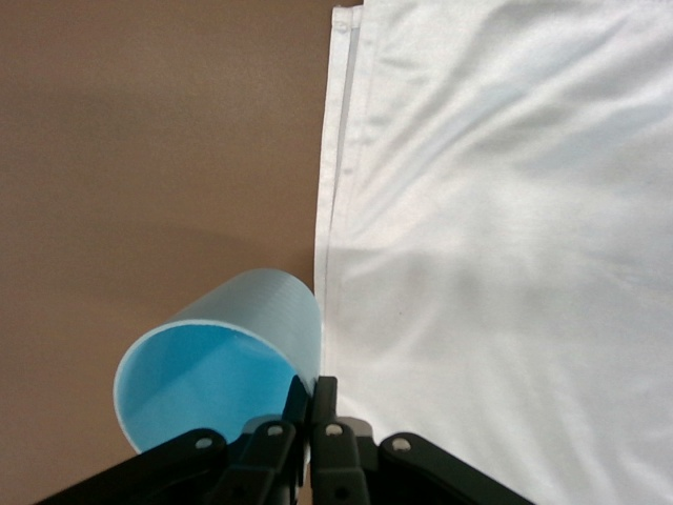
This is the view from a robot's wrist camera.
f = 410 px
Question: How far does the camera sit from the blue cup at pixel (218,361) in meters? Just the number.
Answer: 0.214

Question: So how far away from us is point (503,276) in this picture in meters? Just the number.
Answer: 0.258

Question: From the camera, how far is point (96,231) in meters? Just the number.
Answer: 0.298

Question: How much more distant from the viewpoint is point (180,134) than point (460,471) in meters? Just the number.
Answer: 0.168

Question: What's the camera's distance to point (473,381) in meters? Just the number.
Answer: 0.285

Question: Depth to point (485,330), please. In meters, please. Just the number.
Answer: 0.272

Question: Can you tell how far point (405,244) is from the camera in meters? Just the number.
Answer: 0.262

